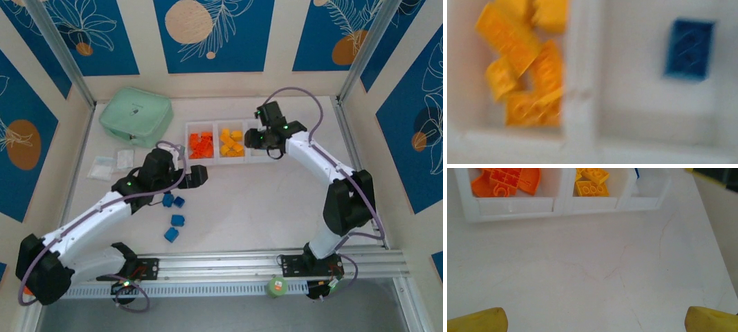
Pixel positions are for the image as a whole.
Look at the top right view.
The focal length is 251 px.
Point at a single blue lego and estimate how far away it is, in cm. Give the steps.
Pixel: (688, 50)
Opposite edges: (684, 80), (694, 20)
Span in pixels = sqrt((694 - 684)**2 + (80 - 20)**2) = 61 px
Physical span ~ 4.9 cm
Distance = focal length * physical span / span in pixels = 251 * 4.9 / 61 = 20.2 cm
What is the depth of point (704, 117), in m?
0.216
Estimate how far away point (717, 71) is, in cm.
21.4
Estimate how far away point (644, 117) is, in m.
0.228
